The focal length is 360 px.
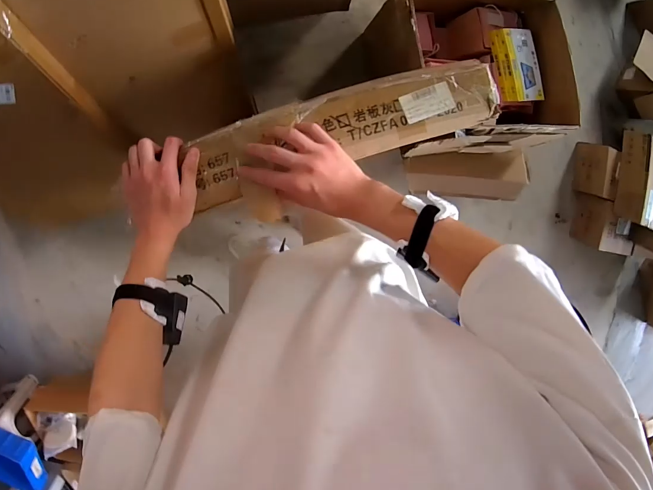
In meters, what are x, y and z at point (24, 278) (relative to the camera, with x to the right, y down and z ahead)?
(-1.326, 0.136, 1.196)

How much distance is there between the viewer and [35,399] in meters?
1.117

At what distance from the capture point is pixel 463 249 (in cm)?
39.0

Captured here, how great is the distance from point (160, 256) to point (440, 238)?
334mm

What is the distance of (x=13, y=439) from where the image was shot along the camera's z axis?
3.162ft

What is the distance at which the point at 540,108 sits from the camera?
2.941 ft

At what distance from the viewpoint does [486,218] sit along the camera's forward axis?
1.429 m

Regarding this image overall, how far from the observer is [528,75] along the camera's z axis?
82.2cm

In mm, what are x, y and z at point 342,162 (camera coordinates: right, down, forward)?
(21, -100, 435)

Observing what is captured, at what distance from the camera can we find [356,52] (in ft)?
3.958

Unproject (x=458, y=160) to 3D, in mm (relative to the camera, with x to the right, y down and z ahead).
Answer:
(443, -279, 1127)

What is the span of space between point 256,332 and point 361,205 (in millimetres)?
191

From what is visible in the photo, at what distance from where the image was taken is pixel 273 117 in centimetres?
44.7

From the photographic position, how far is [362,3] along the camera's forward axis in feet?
3.568

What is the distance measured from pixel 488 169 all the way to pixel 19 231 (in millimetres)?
1866

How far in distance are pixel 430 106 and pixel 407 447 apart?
42.1 centimetres
